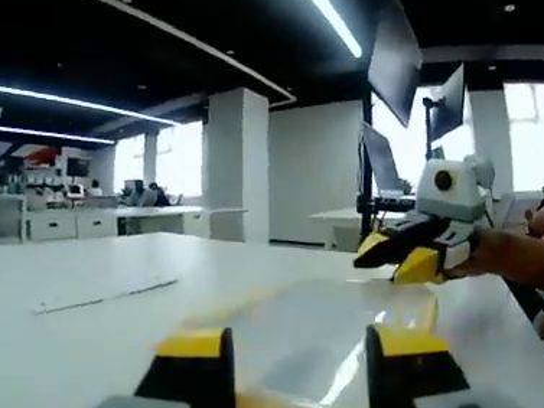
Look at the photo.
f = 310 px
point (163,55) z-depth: 134.7 in
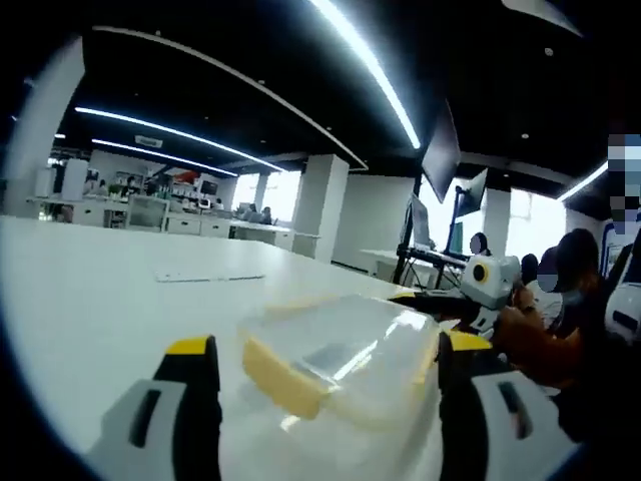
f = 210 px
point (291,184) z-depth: 227.7 in
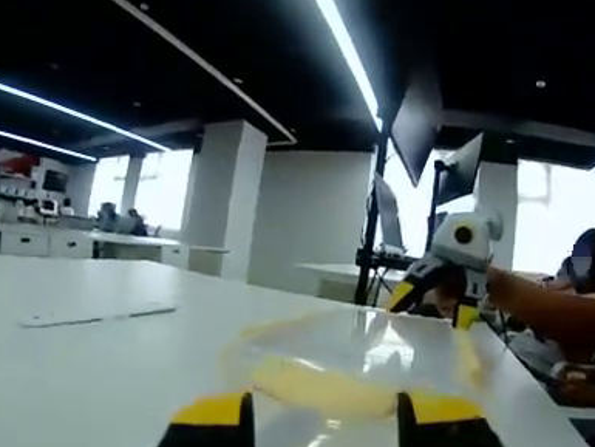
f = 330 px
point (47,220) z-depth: 158.1 in
